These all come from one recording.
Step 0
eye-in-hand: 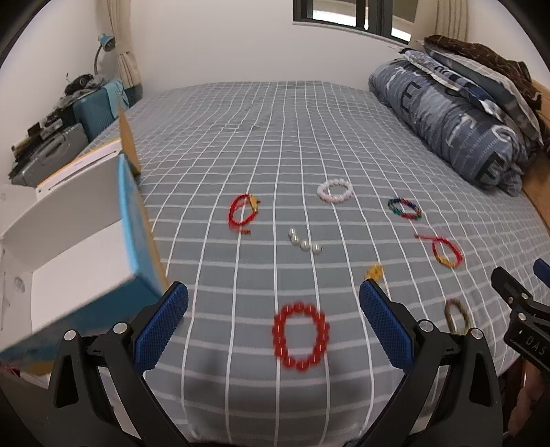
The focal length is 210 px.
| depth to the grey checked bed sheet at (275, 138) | 57.0cm |
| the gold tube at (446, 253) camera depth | 27.5cm |
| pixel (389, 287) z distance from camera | 24.3cm |
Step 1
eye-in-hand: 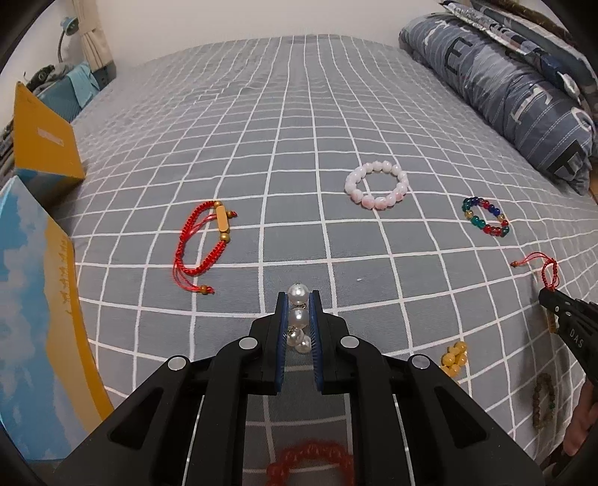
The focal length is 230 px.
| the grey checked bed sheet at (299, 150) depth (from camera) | 25.7cm |
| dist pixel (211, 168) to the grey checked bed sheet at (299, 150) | 10.5cm |
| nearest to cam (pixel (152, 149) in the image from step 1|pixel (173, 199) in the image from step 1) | pixel (173, 199) in the image from step 1 |
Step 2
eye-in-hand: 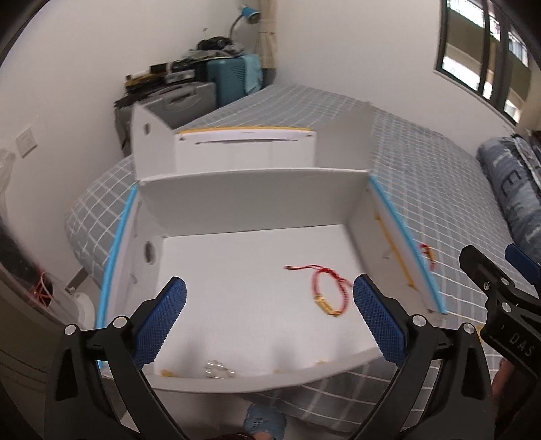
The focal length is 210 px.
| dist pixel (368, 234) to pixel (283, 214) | 13.8cm |
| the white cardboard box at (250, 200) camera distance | 29.0cm |
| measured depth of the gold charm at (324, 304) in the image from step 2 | 26.3cm |
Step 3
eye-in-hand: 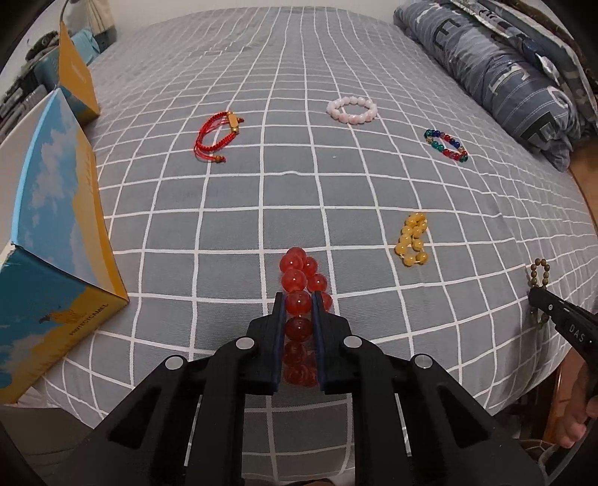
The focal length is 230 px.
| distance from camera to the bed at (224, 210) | 17.7cm |
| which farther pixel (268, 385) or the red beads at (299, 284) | the red beads at (299, 284) |
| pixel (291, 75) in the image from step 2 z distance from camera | 108.3cm |
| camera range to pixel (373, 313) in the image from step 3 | 15.0cm |
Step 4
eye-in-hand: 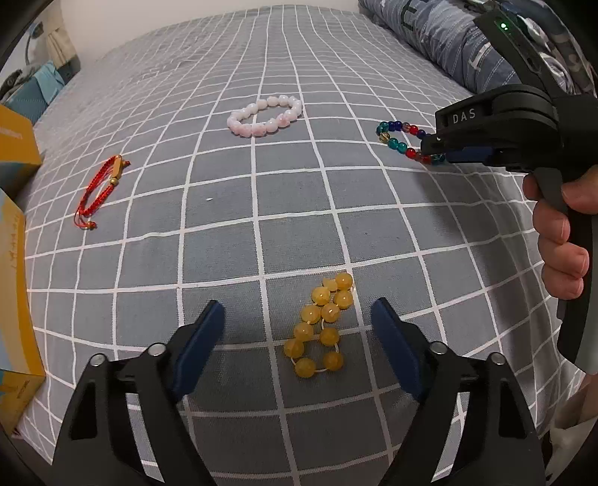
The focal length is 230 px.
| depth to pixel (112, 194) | 14.6cm |
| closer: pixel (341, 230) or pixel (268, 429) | pixel (268, 429) |
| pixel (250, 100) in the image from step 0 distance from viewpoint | 84.4cm |
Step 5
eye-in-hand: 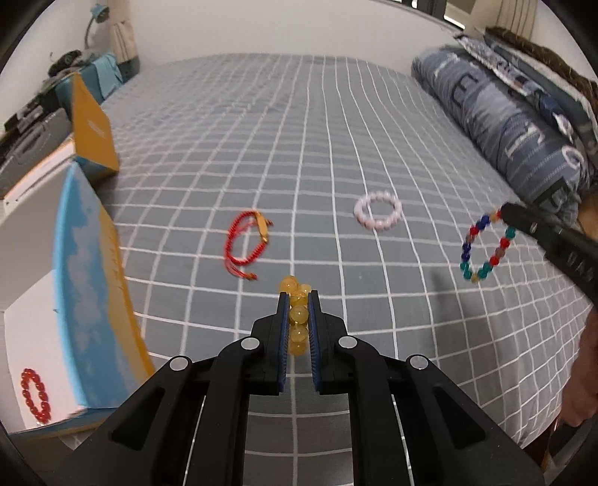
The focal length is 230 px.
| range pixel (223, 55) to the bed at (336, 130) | 82.0cm |
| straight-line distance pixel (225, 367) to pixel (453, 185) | 47.4cm |
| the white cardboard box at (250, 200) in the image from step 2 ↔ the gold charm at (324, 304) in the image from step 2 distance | 17.9cm |
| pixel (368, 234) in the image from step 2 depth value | 29.5cm |
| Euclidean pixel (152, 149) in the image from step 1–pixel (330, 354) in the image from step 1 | 36.1cm |
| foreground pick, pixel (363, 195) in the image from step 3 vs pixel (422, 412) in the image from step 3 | pixel (422, 412) in the image from step 3 |
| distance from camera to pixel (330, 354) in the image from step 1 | 7.1cm |
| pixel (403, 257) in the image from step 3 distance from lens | 17.0cm |
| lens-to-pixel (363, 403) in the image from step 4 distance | 9.2cm |
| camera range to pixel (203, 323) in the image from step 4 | 8.6cm |
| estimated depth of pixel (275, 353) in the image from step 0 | 18.6cm |
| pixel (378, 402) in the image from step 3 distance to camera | 4.9cm |
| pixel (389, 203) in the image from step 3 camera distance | 19.4cm |
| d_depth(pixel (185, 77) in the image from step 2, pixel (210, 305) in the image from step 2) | 46.6cm |
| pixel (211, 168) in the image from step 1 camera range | 23.8cm |
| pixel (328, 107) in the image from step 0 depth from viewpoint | 79.9cm |
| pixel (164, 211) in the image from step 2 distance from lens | 27.5cm |
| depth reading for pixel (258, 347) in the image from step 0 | 19.4cm |
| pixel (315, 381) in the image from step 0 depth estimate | 16.5cm |
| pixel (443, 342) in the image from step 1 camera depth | 13.2cm |
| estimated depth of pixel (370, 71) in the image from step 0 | 88.1cm |
